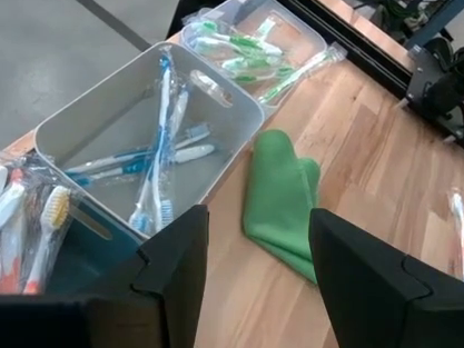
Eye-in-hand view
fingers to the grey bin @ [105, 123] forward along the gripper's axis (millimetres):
261
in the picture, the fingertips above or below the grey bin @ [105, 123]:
below
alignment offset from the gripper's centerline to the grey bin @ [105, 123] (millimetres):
left 135; down 29
